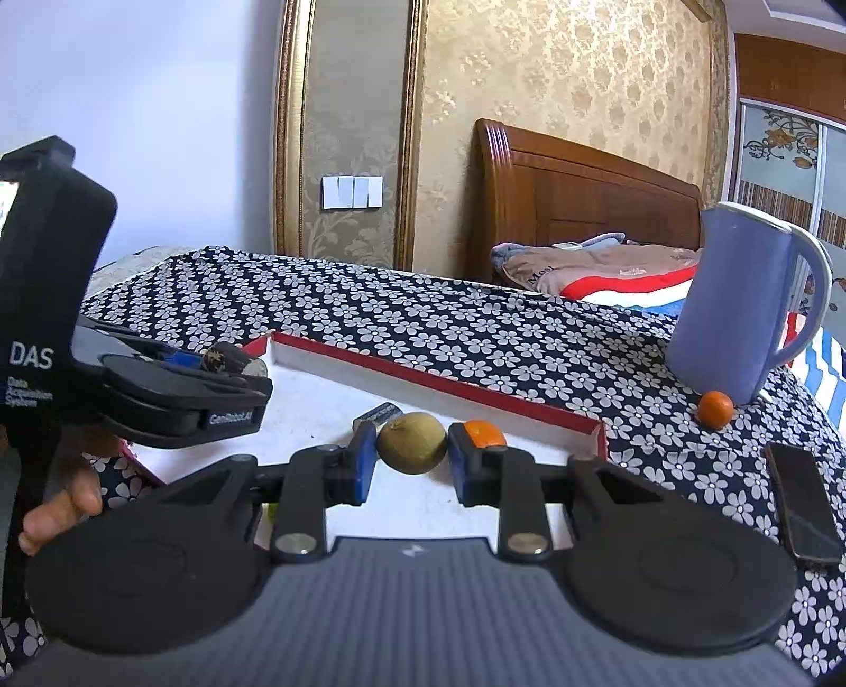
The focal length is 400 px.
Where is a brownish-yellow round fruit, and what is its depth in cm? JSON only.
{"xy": [412, 442], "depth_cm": 13.5}
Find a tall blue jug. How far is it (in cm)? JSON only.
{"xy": [724, 344], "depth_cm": 36.3}
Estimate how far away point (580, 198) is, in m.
1.377
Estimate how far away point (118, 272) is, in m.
0.651
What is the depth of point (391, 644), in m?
0.037
